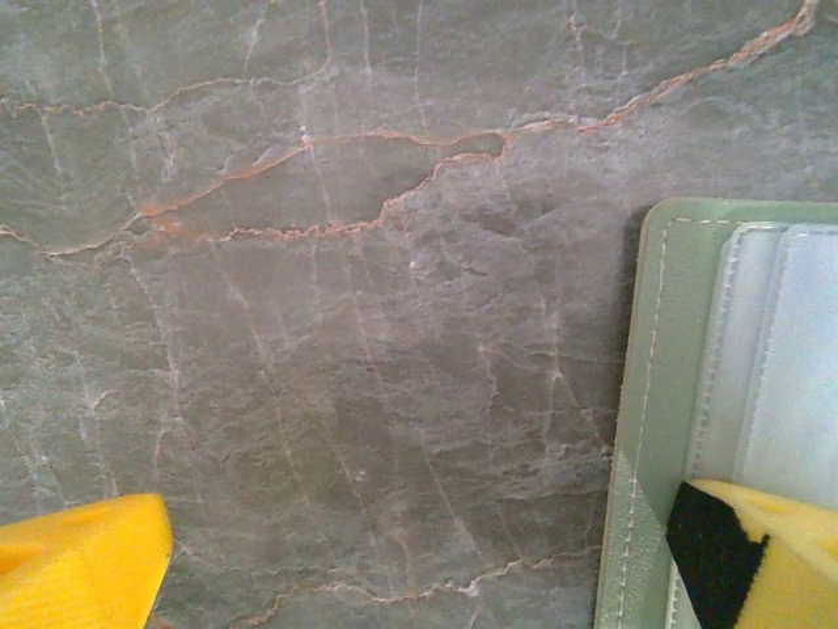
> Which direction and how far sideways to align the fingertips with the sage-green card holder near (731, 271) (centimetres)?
right: 5.2 centimeters
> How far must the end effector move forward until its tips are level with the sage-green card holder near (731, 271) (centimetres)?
about 1.2 centimeters
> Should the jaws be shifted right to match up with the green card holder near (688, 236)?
yes
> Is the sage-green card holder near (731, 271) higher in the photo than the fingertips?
yes
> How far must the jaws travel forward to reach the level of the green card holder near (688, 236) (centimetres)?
about 1.7 centimeters
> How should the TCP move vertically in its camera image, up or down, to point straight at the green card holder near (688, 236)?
up
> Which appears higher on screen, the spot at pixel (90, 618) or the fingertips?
the fingertips
